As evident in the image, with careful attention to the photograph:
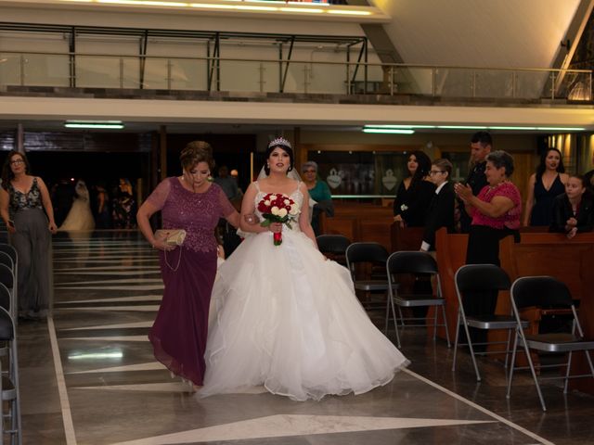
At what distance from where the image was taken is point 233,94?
19484mm

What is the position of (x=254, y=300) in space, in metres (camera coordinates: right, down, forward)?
(-0.28, 0.53, 6.20)

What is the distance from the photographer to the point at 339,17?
2739cm

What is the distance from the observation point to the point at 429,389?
6.17 meters

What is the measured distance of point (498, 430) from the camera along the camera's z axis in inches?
203

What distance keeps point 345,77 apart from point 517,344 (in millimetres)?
14723

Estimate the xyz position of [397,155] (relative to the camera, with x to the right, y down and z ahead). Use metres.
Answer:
(2.65, -1.77, 24.22)

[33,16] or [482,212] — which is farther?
[33,16]

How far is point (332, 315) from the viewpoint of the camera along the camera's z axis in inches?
244

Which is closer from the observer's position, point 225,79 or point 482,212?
point 482,212

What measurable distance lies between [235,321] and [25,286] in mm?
3790

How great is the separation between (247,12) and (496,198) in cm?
2027

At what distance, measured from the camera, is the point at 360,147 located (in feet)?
78.6

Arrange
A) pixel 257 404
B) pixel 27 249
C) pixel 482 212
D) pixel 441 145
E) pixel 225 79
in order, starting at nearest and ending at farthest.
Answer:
pixel 257 404
pixel 482 212
pixel 27 249
pixel 225 79
pixel 441 145

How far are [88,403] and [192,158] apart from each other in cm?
171

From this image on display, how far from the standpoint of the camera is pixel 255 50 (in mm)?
26578

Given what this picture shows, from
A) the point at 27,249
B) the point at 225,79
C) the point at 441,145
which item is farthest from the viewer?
the point at 441,145

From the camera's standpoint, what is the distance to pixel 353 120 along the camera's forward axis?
20.2 metres

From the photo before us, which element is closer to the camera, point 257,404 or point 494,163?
point 257,404

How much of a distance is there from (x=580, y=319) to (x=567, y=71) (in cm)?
1545

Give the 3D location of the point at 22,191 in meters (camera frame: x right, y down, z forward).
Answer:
(-2.72, -0.31, 9.12)

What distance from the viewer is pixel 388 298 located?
8.33m

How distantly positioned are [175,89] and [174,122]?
1.01 metres
